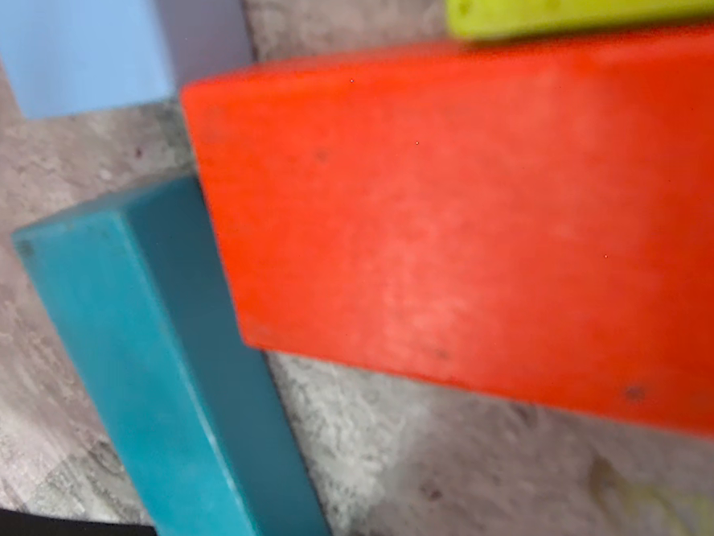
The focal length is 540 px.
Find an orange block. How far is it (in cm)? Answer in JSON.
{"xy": [658, 224], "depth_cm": 3.9}
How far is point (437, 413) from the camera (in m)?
0.08
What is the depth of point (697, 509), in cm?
6.2
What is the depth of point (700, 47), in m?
0.03
